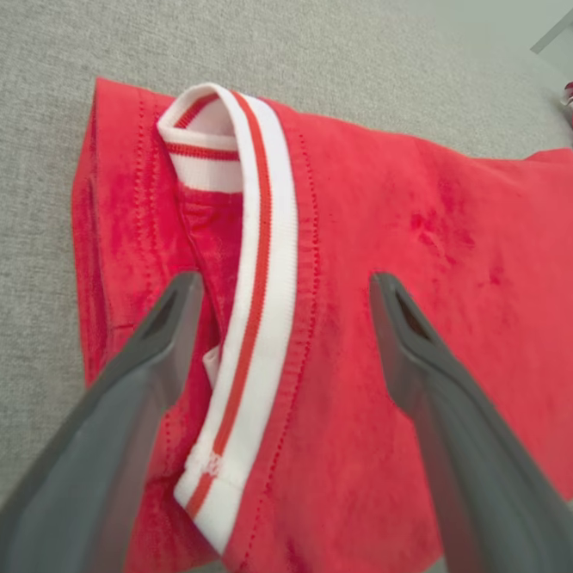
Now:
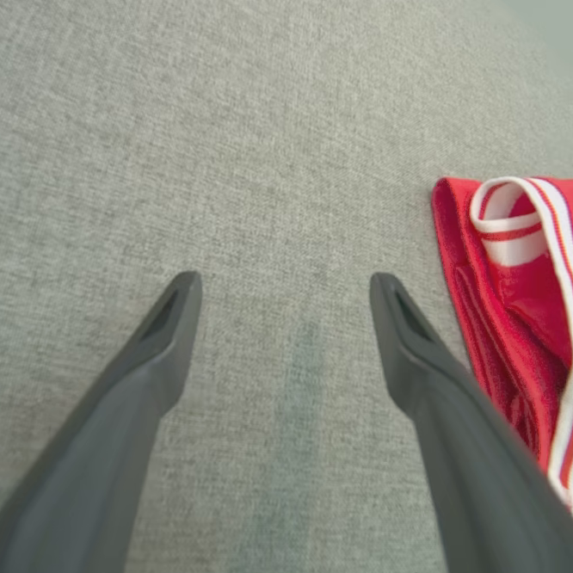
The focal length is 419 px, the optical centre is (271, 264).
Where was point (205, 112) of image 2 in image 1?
[22, 10]
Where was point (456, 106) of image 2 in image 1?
[292, 17]
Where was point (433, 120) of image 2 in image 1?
[265, 26]
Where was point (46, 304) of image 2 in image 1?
out of view
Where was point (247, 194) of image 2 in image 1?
[63, 72]
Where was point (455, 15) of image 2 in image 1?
out of view
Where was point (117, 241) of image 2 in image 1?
out of view
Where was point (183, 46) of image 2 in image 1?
out of view
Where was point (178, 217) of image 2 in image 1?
out of view
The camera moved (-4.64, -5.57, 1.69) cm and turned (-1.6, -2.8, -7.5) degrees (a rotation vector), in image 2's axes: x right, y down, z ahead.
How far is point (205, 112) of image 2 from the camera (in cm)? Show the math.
In image 1: (22, 10)
Lens distortion: too large to triangulate
Depth ≈ 12.2 cm
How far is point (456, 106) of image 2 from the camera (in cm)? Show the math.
In image 1: (292, 17)
Lens distortion: small
Corrected for the turn = (292, 17) rotated by (1.6, 2.8, 7.5) degrees = (347, 6)
Shift in x = 347 - 456 = -109 px
Pixels from centre = 347 - 271 = 76 px
Depth = (focal length * move right - pixels from centre * move ahead) / shift = (419 * (-4.64) - 76 * 1.69) / (-109) = (-1944.16 - 128.44) / (-109) = -2072.6 / (-109) = 19.0 cm
